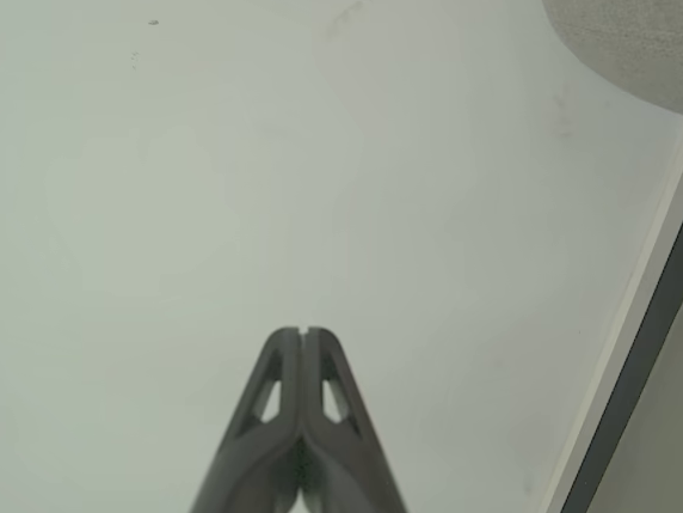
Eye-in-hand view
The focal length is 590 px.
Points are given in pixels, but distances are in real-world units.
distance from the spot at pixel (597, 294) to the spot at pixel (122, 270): 50.8 cm
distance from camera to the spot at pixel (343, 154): 58.1 cm
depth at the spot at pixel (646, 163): 61.4 cm
